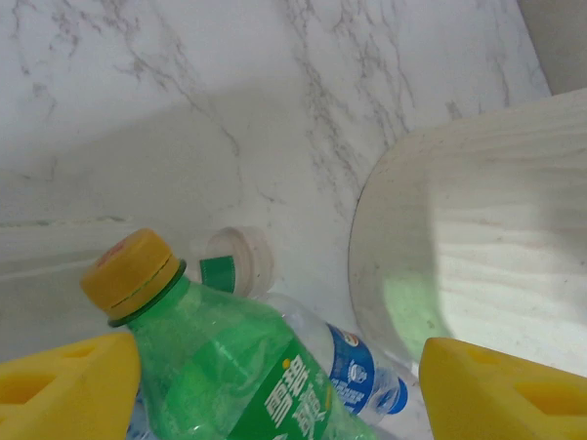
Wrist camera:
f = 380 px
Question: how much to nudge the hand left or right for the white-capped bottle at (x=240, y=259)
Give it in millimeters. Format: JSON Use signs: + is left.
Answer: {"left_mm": 19}

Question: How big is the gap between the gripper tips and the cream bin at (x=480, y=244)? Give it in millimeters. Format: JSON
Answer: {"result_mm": 154}

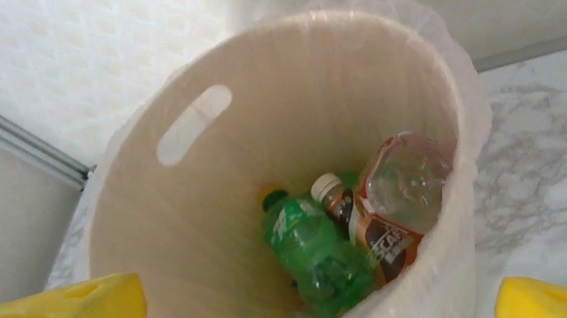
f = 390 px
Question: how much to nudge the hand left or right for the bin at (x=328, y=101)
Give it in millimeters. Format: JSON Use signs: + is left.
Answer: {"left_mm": -6}

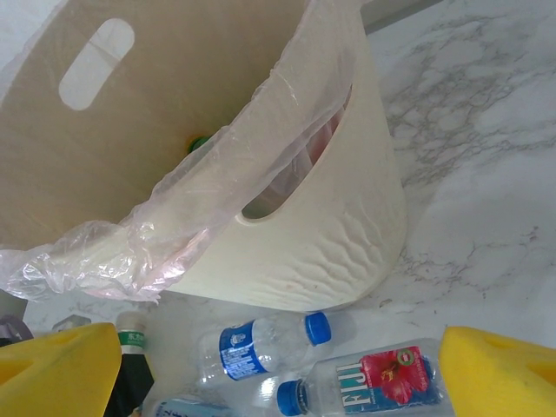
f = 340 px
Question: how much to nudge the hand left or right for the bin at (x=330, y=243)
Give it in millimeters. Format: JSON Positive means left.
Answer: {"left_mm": -32}

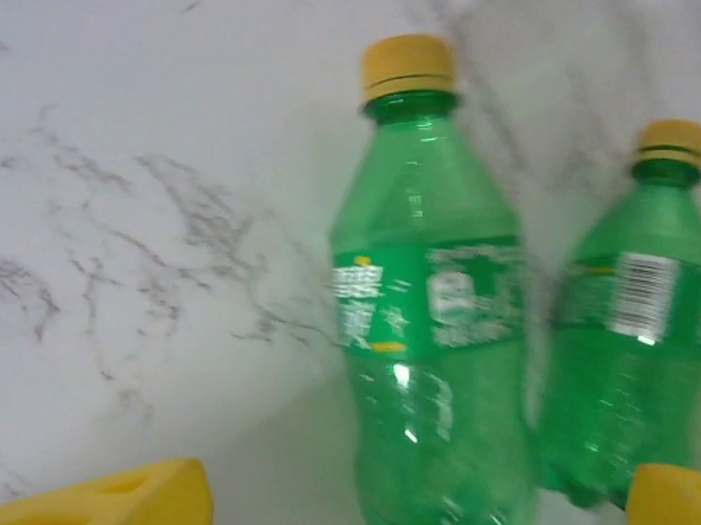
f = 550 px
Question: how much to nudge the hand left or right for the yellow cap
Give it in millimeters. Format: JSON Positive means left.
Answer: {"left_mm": 4}

